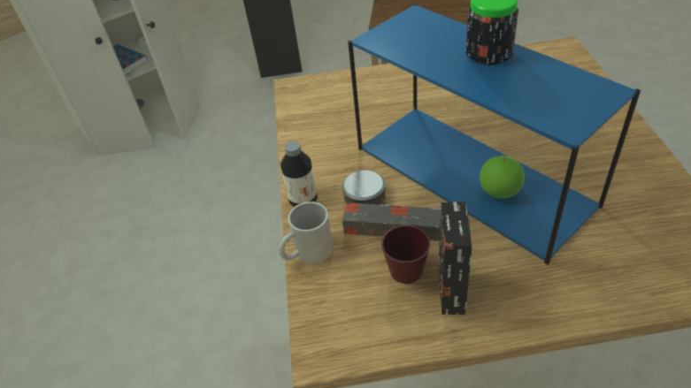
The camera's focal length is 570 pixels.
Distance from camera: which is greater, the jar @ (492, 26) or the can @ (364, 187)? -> can
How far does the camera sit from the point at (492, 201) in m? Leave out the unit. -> 1.100
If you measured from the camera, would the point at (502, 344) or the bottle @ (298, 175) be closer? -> point at (502, 344)
